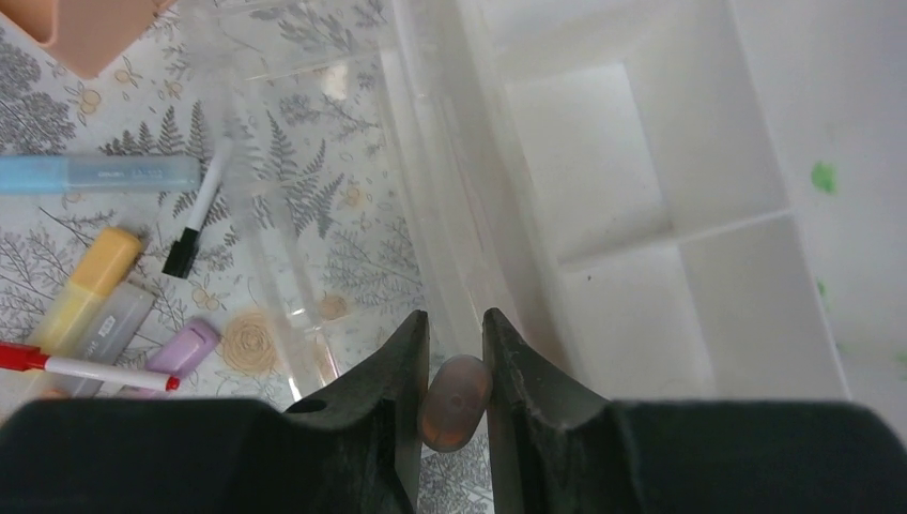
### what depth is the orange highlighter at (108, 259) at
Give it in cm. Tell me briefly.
Depth: 28.5 centimeters.

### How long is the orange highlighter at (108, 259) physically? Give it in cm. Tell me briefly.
Best guess, 8.5 centimeters.

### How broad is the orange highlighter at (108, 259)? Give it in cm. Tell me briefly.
Around 2.3 centimeters across.

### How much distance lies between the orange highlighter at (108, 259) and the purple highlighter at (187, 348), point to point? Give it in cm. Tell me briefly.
It comes to 7.3 centimeters.

